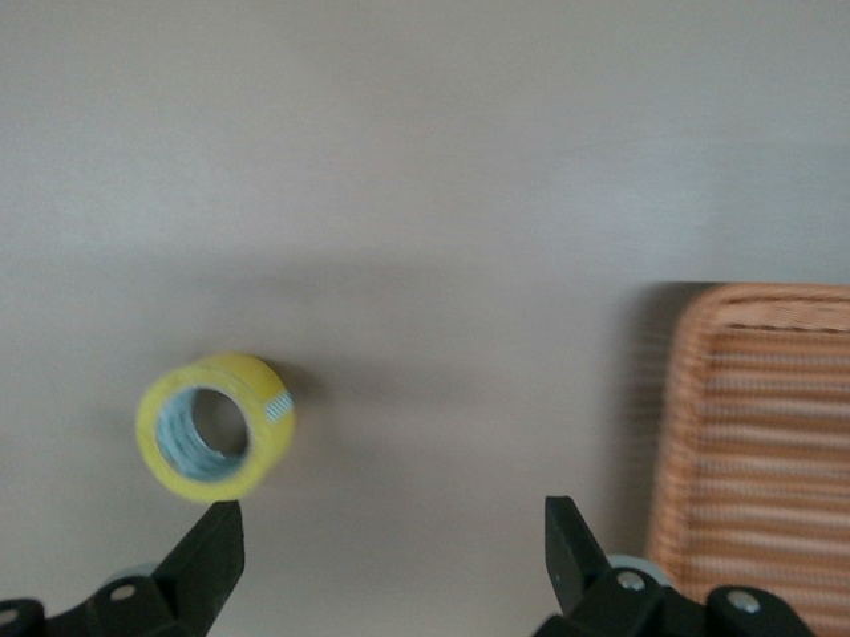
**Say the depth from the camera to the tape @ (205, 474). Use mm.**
Approximately 403 mm.

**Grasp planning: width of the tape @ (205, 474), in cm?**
The tape @ (205, 474): about 11.9 cm.

